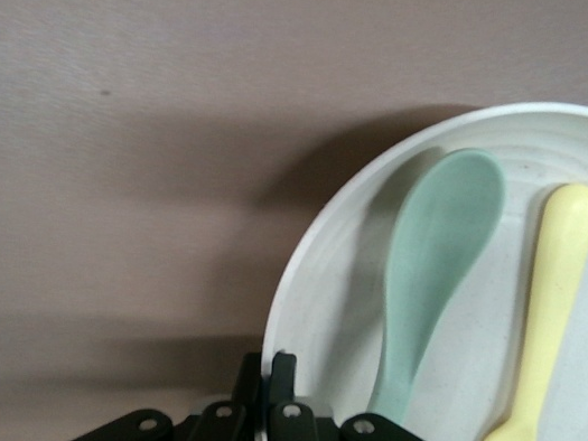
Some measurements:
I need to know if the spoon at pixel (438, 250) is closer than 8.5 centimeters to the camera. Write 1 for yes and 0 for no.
0
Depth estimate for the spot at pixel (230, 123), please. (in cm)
I'd say 14.7 centimeters.
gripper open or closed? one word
Closed
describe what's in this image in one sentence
A black gripper is at the rim of a round white dish holding a pale green spoon and a yellow utensil, on a plain brownish surface.
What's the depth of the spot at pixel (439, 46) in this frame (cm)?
Somewhere near 15.4 centimeters.
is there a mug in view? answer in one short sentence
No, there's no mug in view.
